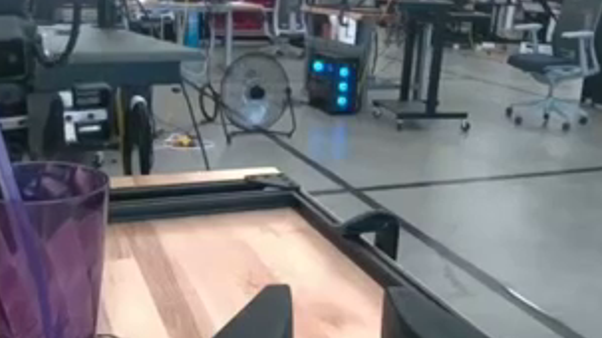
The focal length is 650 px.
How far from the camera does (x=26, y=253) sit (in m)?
0.365

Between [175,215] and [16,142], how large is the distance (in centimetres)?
27.9

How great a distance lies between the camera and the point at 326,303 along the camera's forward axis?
1.959 ft

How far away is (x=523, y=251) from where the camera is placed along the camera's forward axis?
2.971 m

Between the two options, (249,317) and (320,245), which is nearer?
(249,317)

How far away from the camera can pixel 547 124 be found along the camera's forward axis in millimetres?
5493

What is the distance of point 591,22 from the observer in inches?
207.93

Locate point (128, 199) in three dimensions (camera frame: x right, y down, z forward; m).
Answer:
(-0.220, 0.040, 0.807)

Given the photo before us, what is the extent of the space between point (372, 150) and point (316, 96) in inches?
47.03

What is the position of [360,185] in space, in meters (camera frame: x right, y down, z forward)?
(0.340, 0.102, 3.742)

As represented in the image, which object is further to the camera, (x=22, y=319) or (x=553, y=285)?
(x=553, y=285)

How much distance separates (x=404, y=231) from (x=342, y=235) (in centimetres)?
244.9

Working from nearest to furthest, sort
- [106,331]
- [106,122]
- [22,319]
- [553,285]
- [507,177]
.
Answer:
[22,319] < [106,331] < [106,122] < [553,285] < [507,177]

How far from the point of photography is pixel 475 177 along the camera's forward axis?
157.62 inches

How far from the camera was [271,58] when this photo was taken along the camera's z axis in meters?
5.214

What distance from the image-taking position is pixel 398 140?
4837mm

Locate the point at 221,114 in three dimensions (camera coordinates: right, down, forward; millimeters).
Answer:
(-599, -402, 4820)

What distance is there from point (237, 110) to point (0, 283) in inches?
182.80

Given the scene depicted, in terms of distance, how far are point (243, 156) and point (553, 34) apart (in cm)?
290.8

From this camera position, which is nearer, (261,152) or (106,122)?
(106,122)

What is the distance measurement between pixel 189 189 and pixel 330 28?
197.68 inches

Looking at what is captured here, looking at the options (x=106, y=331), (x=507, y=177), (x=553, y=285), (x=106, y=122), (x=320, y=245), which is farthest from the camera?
(x=507, y=177)

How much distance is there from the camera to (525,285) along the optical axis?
8.625 ft
